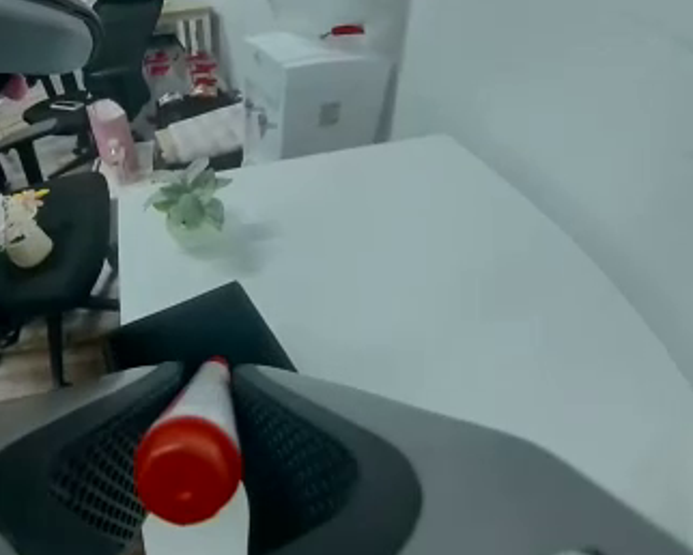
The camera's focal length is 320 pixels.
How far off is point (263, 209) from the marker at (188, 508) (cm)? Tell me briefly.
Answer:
Approximately 38.9 centimetres.
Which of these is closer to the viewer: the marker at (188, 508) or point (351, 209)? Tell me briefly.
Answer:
The marker at (188, 508) sits closer.
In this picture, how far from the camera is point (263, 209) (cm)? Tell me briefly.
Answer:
41.2 centimetres.
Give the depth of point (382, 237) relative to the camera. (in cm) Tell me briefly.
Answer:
Depth: 42.6 centimetres.
